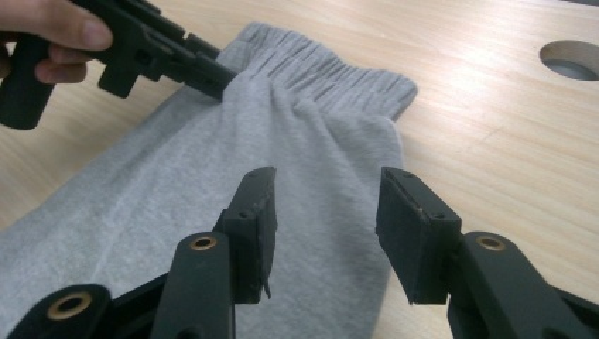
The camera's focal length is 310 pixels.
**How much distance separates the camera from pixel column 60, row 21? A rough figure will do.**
Somewhere near 15 centimetres.

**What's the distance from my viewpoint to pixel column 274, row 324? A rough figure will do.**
Around 14 centimetres.

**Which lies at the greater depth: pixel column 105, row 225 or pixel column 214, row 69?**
Looks like pixel column 214, row 69.

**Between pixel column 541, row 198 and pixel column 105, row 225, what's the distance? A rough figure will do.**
It's about 25 centimetres.

